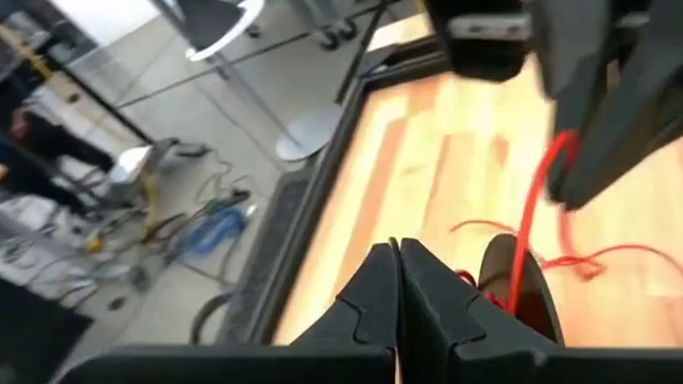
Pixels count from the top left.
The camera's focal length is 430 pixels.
<question>does the spot at column 267, row 11 sit further than 800 centimetres away from the lens
Answer yes or no.</question>
<answer>No.</answer>
<question>In this picture, how far from the camera is the spot at column 168, row 212 in cm? Round it. Spell it out.</question>
<answer>Two hundred forty-three centimetres.</answer>
<question>Which is further off, the spot at column 9, row 205 or the spot at column 480, row 307?</question>
<answer>The spot at column 9, row 205.</answer>
